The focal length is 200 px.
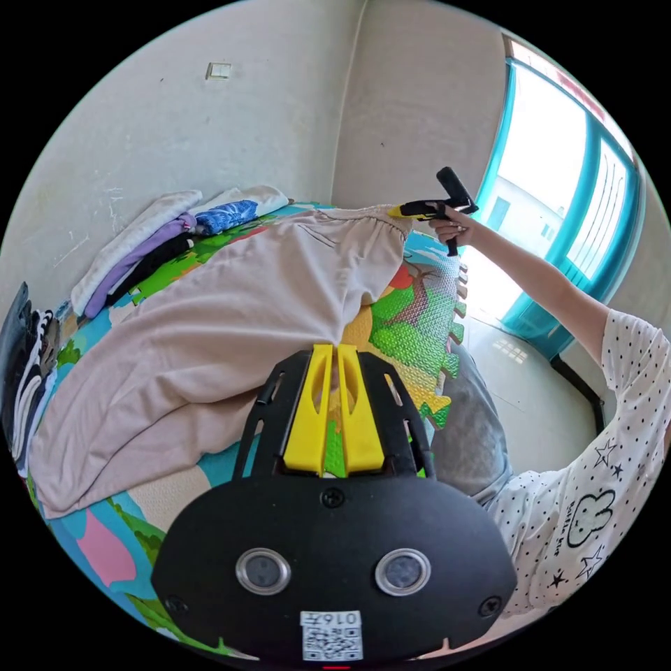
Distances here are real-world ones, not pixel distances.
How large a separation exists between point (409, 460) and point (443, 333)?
1.046 feet

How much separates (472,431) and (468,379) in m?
0.12

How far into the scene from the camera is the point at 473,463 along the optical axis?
31.4cm

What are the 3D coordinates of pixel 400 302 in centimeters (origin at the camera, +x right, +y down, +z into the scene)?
(11.8, -7.6, 35.9)

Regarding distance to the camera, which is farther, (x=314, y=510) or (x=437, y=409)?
(x=437, y=409)

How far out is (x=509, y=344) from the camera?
133.5 cm

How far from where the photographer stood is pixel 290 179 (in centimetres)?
108.0

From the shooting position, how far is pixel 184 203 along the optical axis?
41.4cm

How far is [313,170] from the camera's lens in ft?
3.89

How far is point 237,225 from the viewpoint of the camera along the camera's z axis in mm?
607

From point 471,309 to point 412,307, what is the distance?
163.5cm

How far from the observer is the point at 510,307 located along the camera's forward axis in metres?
1.37

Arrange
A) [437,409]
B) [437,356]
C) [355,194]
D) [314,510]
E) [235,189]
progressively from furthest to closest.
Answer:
[355,194] > [235,189] > [437,356] > [437,409] > [314,510]

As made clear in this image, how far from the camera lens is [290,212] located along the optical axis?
0.70 m

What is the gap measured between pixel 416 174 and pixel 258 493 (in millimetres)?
1824

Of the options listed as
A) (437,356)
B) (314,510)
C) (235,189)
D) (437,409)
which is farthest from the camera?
(235,189)

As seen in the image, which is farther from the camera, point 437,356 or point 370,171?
point 370,171

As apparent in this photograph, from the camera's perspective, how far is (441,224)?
0.34 meters

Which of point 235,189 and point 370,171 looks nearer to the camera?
point 235,189

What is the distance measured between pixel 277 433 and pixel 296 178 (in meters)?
1.62

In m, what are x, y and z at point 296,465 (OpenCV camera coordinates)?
(-0.015, 0.043, 0.061)

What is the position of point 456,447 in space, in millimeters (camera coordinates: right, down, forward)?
(251, 221, 340)

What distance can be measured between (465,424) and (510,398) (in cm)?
111.0
